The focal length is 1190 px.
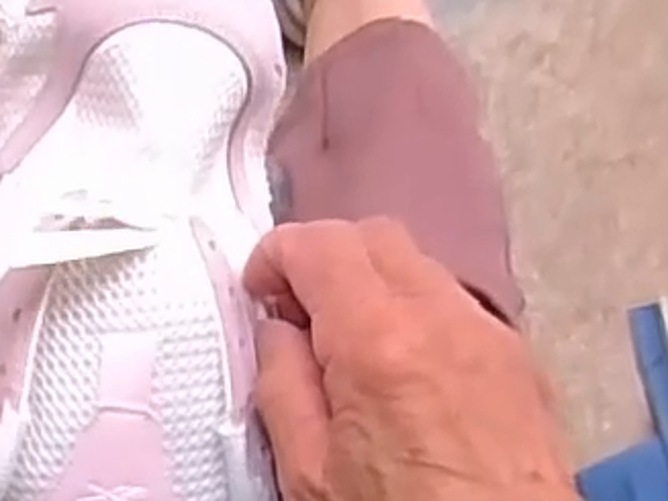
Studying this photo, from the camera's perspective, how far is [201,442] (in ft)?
1.13

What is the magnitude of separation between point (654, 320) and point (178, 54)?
53.3 centimetres

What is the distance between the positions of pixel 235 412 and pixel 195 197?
0.213 feet

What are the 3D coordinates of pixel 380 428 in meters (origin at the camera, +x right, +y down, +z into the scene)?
(0.011, 0.045, 0.306)

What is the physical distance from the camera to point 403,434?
30.5 centimetres

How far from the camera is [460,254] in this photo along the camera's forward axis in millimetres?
470

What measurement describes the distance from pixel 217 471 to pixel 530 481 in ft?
0.29

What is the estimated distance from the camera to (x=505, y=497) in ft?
1.00

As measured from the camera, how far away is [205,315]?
0.34 metres

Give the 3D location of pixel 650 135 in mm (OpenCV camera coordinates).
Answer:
(204, -75, 840)

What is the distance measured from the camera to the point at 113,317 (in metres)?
0.34

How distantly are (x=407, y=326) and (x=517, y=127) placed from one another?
0.53 m

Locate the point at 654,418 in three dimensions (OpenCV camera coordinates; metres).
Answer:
(0.193, 0.104, 0.782)

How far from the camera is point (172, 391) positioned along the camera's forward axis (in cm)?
34.1

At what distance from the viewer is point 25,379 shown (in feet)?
1.07

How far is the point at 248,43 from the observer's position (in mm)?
352

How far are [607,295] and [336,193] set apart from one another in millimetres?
399
